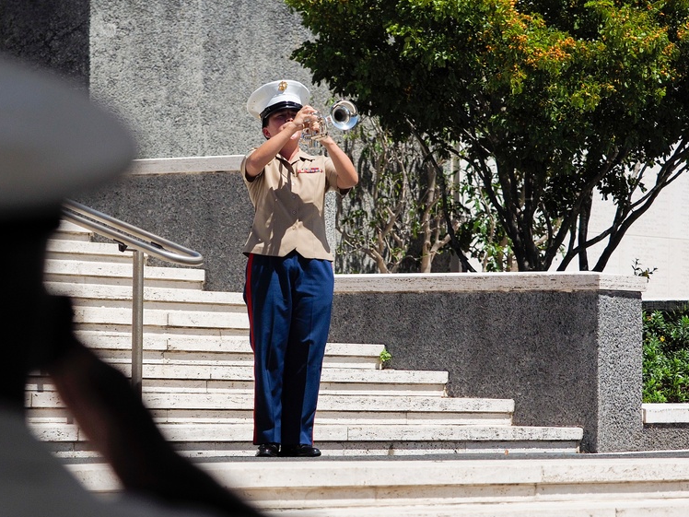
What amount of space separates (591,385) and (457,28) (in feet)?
21.8

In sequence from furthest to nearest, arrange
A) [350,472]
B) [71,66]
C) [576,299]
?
1. [71,66]
2. [576,299]
3. [350,472]

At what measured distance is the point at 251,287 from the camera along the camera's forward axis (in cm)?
1339

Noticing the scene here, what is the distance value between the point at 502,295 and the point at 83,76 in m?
9.10

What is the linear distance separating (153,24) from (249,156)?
45.8 feet

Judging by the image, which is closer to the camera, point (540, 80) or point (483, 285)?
point (483, 285)

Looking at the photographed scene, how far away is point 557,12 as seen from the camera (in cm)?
2329

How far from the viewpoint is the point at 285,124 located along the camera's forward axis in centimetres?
1290

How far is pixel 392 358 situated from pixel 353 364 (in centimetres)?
36

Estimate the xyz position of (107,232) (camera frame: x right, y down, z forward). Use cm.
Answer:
(-99, -11, 1232)

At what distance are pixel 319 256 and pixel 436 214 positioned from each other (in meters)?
15.3

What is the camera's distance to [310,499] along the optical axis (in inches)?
442

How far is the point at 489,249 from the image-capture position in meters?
27.6

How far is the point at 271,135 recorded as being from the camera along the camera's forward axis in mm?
13205

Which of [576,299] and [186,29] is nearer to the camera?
[576,299]

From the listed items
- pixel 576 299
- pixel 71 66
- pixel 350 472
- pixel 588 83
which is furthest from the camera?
pixel 71 66

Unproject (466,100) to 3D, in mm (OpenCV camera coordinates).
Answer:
(994, -1283, 24163)

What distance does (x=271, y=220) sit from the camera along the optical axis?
13309 millimetres

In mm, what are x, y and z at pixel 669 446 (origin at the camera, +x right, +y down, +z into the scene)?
(1861, 1077, 17030)

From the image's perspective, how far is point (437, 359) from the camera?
1856cm

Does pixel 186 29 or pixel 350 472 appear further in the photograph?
pixel 186 29

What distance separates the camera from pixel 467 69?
23568 mm

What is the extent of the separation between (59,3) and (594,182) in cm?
512
